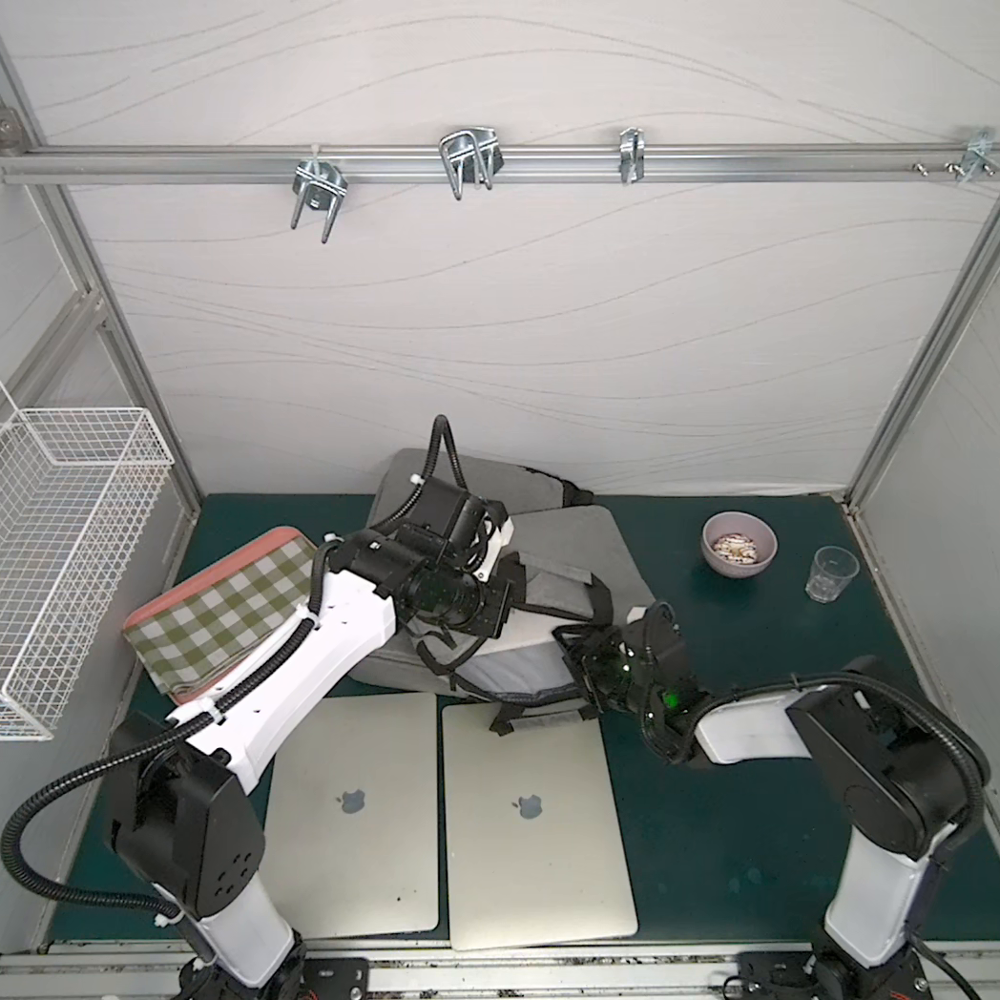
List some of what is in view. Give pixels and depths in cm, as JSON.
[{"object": "aluminium crossbar rail", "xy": [7, 164], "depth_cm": 78.3}]
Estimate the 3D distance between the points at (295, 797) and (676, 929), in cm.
48.8
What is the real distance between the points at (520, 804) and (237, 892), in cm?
45.1
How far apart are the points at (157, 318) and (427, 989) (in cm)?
94.3
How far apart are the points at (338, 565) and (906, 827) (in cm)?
46.6
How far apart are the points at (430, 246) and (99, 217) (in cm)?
42.0
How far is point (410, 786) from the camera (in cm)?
89.5
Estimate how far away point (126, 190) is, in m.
0.861
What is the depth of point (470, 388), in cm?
109.6
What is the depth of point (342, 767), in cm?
91.4
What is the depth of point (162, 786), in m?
0.494
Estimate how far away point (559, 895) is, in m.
0.815
